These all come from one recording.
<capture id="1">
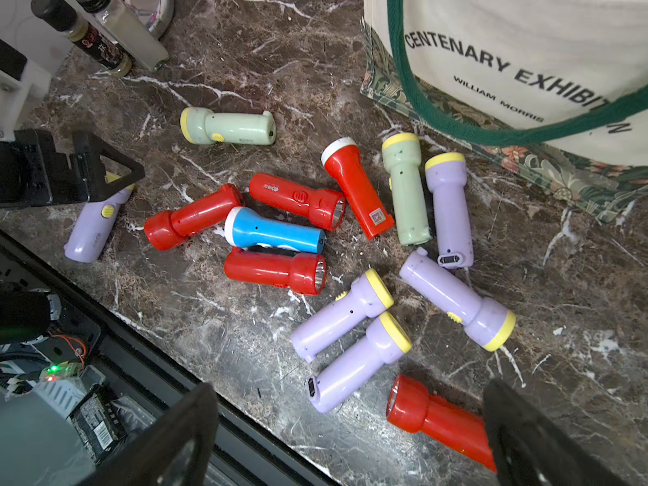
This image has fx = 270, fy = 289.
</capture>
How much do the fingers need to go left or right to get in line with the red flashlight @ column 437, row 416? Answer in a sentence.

The horizontal offset in the image from the tool tip to the red flashlight @ column 437, row 416 is 0.085 m right.

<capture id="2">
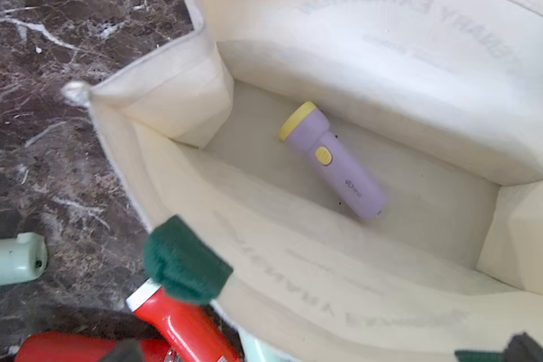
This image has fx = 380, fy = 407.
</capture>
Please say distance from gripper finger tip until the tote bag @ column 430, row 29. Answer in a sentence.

The distance separating the tote bag @ column 430, row 29 from the fingertips is 0.231 m.

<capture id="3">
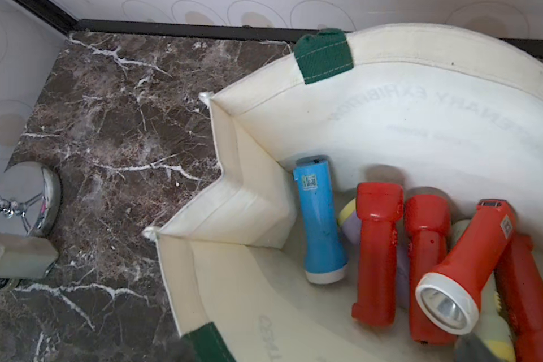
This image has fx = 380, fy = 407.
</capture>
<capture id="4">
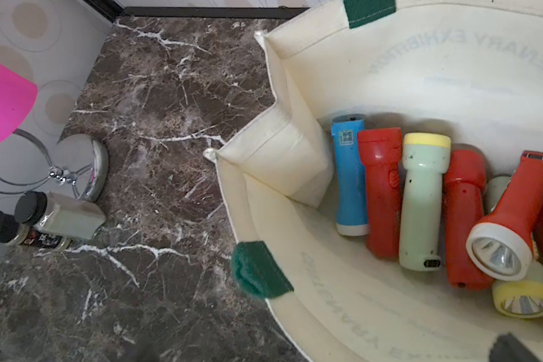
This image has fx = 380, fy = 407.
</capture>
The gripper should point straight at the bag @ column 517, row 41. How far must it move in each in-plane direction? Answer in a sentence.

The end effector points straight at the bag @ column 517, row 41 after shifting 0.140 m right and 0.025 m up.

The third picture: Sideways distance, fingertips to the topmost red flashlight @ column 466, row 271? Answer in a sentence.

The arm's lateral step to align the jaws with the topmost red flashlight @ column 466, row 271 is 0.110 m right.

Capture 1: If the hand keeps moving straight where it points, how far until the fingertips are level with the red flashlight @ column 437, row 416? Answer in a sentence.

The red flashlight @ column 437, row 416 lies ahead of the gripper tips, along the gripper axis, by 0.106 m.

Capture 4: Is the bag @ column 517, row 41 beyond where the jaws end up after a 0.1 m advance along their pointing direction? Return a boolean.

true

